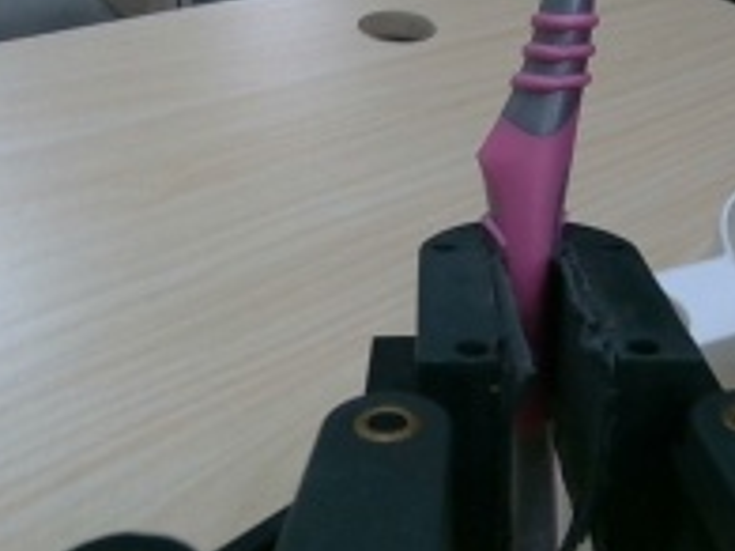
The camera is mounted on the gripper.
In this picture, how far from the camera is the spot at pixel (597, 84)? Round it. Don't use digits.
eighteen inches
In this picture, how far from the camera is the spot at pixel (695, 88)? Round it. Don't use digits.
eighteen inches
In this picture, how far from the camera is the spot at pixel (201, 473)? Round it. Don't use digits.
ten inches
In this picture, how far from the camera is the spot at pixel (179, 503)? Round it. Don't use digits.
ten inches
In this picture, how far from the camera is the spot at pixel (307, 152)? Round it. Don't use digits.
sixteen inches
